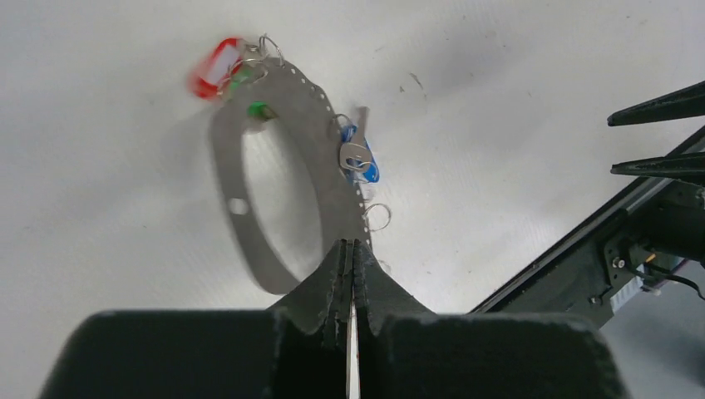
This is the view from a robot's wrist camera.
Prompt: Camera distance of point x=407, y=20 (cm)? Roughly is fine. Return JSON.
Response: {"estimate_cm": 29}

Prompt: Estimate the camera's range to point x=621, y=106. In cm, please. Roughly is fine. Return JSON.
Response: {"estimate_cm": 40}

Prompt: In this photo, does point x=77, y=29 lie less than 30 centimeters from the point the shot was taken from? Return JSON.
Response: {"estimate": true}

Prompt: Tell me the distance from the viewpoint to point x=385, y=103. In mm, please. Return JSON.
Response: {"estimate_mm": 294}

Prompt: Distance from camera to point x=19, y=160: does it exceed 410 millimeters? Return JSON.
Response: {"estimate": false}

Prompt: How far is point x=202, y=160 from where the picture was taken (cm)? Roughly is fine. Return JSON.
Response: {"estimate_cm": 25}

